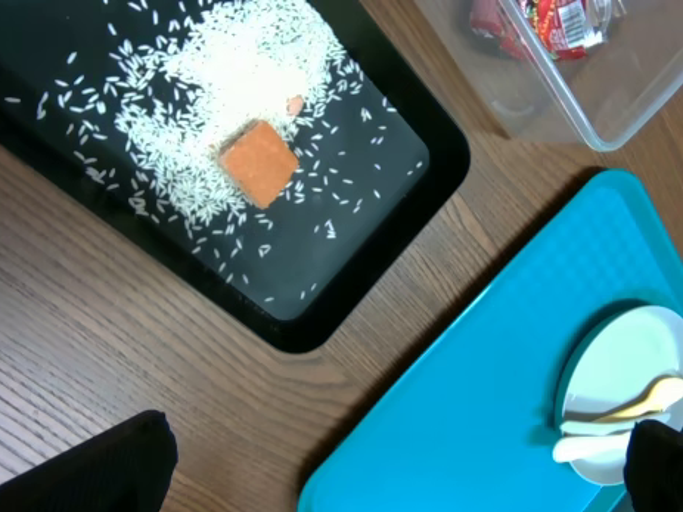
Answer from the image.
Is the separation between the black tray at column 297, row 323 and the tool tip below 10 cm? Write 1 for yes and 0 for no.
Answer:
0
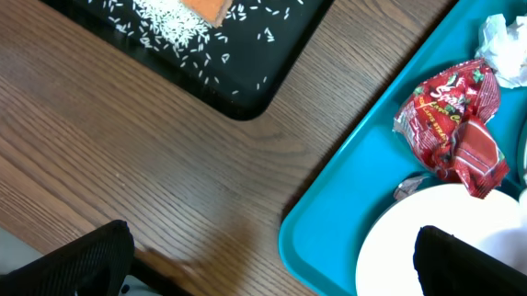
Is the separation between the red wrapper at column 450, row 108 and the tool tip below 30 cm? Write 1 for yes and 0 for no.
Answer:
1
